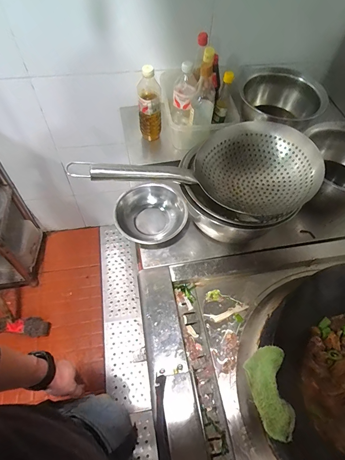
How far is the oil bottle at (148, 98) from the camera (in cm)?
88.1
